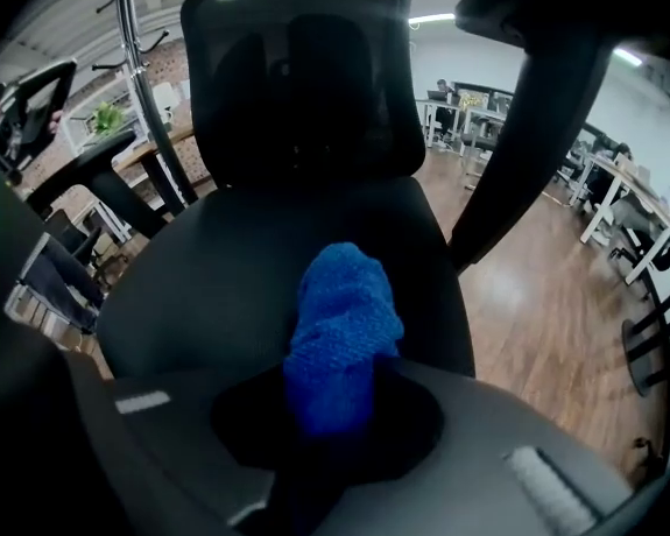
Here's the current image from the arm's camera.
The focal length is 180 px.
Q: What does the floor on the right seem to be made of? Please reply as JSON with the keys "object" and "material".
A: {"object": "floor", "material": "wood or wood-look laminate"}
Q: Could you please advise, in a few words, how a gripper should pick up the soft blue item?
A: Pinch it gently around the middle
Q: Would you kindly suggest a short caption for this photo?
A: Blue cloth at an office chair
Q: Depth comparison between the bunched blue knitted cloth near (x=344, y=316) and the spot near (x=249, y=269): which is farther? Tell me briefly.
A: The spot near (x=249, y=269) is further.
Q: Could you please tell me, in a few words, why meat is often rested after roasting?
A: To help it keep its juices
